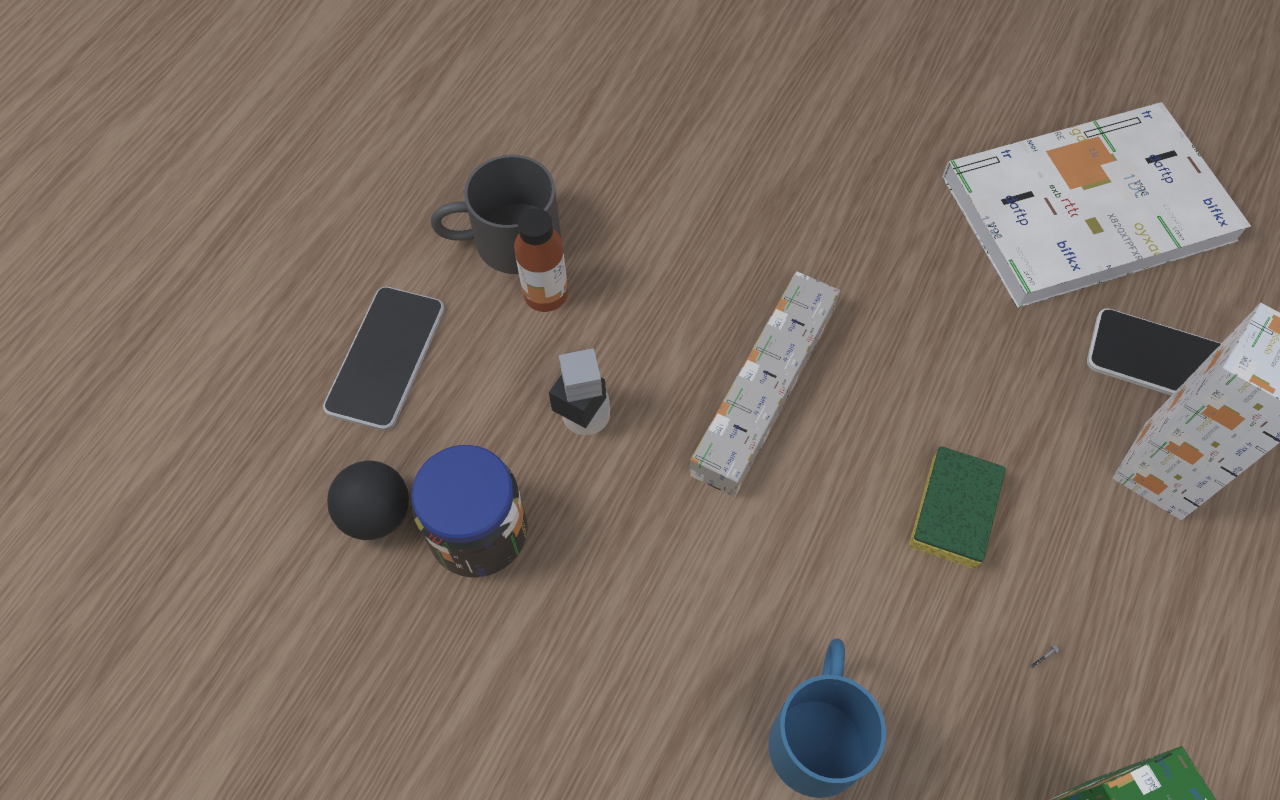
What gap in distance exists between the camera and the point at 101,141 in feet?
3.685

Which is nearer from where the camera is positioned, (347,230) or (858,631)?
(858,631)

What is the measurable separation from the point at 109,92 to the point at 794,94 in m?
0.733

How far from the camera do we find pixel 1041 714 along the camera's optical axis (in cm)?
85.5

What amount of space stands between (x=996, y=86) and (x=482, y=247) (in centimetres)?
57.7

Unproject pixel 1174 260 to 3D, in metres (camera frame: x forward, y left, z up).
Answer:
(1.048, -0.521, 0.136)

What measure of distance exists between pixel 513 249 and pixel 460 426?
6.87 inches

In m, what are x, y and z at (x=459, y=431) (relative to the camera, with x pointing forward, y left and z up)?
(0.970, 0.163, -0.028)

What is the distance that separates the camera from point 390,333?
100.7 cm

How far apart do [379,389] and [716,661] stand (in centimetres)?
38.8

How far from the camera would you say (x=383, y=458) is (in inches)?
37.73

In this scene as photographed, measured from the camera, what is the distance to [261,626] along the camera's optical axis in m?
0.891

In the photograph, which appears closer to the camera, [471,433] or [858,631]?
[858,631]

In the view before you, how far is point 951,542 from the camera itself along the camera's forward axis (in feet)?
2.931

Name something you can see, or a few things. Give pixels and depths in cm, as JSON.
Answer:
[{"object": "sponge", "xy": [958, 507], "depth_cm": 90.7}, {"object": "box", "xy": [1211, 421], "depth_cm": 81.2}]

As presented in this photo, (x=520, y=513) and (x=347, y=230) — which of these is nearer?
(x=520, y=513)

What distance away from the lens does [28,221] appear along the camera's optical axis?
3.535ft

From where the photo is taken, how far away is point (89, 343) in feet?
3.325
